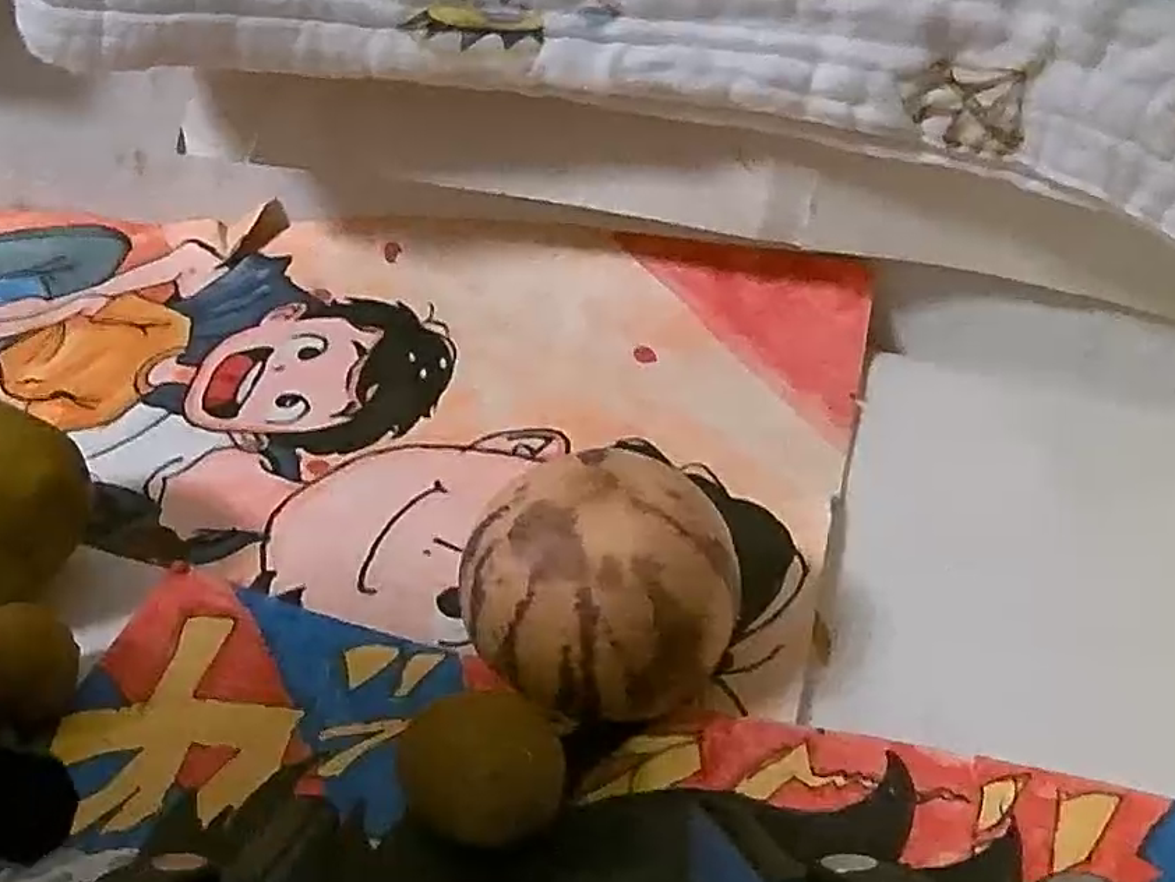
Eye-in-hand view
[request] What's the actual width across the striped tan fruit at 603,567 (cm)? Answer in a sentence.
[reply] Side to side, the width of the striped tan fruit at 603,567 is about 4.9 cm.
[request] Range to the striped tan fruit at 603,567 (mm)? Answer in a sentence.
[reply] From the lens, the striped tan fruit at 603,567 is about 171 mm away.
